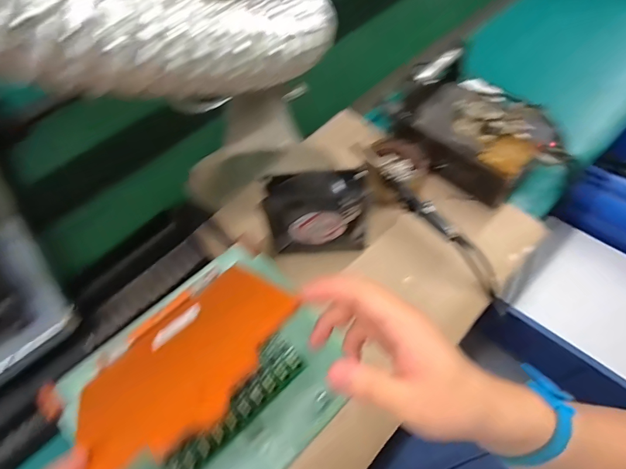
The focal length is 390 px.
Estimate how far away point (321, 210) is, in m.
0.440
